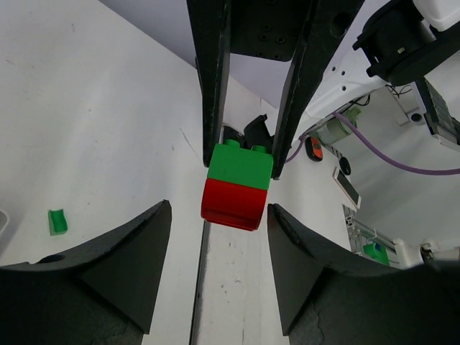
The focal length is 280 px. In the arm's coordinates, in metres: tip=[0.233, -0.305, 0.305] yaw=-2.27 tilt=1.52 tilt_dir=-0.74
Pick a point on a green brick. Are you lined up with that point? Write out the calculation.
Green brick: pixel (233, 164)
Spot straight below the gripper: (217, 207)
Error right in the picture ≈ -0.005 m (as if seen from straight overhead; perspective puts the point's pixel right of the landing spot)
Error up in the picture ≈ 0.014 m
Picture right, in the arm's axes = (cos(yaw), sin(yaw)) = (cos(-2.27), sin(-2.27)) = (-0.644, -0.765)
Picture up, in the arm's axes = (-sin(yaw), cos(yaw)) = (0.765, -0.644)
Move = error right × picture right + error up × picture up = -0.005 × (-0.644, -0.765) + 0.014 × (0.765, -0.644) = (0.014, -0.005) m
New position = tip + move = (0.233, -0.305) + (0.014, -0.005) = (0.247, -0.310) m
Length of the move = √(0.014² + (-0.005)²) = 0.015 m
Lined up (within 0.02 m)? 0.015 < 0.02, so yes
